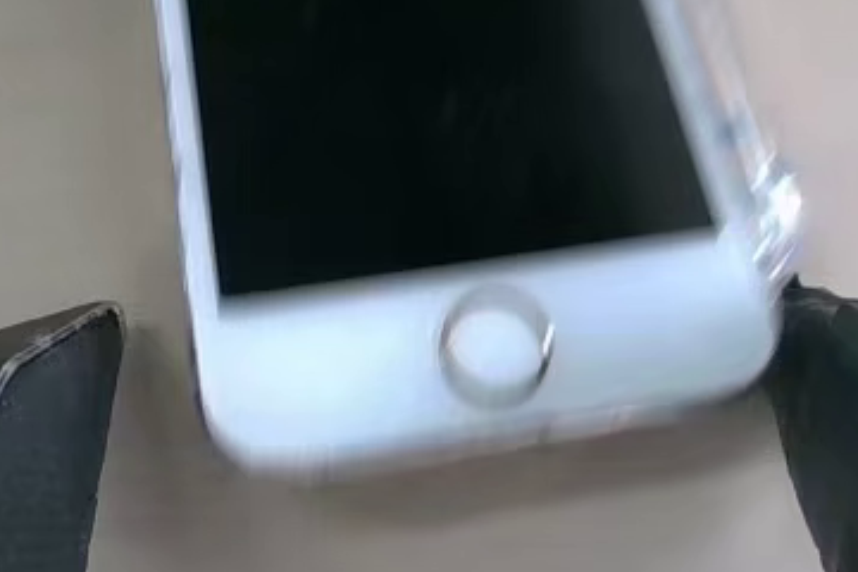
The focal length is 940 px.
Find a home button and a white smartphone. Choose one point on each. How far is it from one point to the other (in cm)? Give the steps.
Home button: at (499, 334), depth ≈ 9.1 cm
White smartphone: at (473, 218), depth ≈ 9.5 cm
Offset in the image plane ≈ 1.2 cm
Depth offset = 9.5 - 9.1 = 0.4 cm
Distance = √(offset in the image plane² + depth offset²) = √(1.2² + 0.4²) = 1.3 cm
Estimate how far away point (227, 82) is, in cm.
9.9
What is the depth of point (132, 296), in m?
0.106
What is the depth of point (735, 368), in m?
0.090
